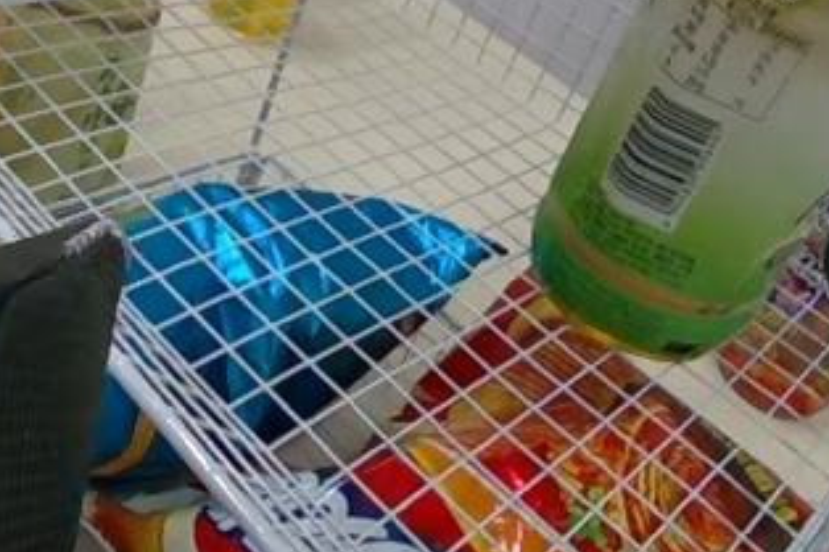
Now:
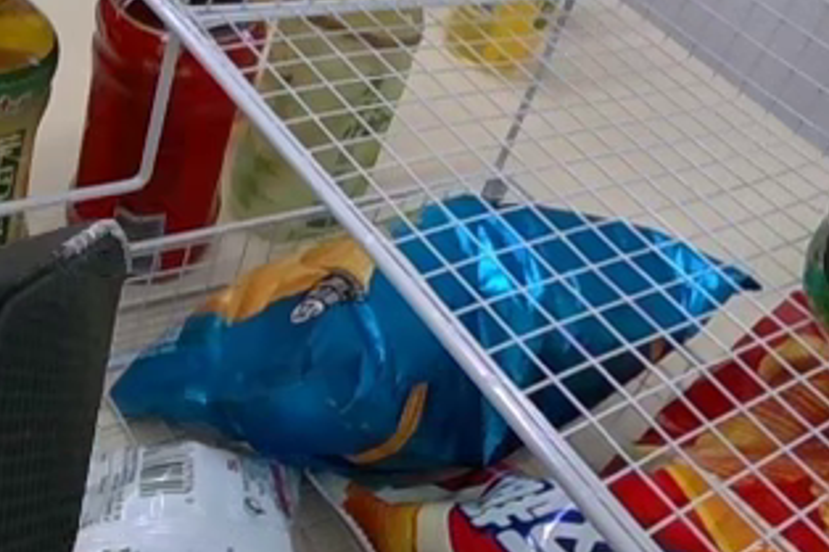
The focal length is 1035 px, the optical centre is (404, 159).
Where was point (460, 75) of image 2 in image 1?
[215, 55]
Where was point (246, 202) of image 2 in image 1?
out of view
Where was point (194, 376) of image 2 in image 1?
out of view
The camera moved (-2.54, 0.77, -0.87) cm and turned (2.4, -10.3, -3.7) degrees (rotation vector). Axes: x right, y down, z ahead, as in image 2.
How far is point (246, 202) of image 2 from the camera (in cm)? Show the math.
Match in image 1: out of view, so can't triangulate
Depth ≈ 43.8 cm
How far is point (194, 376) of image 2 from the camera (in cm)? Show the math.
Match in image 1: out of view, so can't triangulate
Depth ≈ 32.1 cm
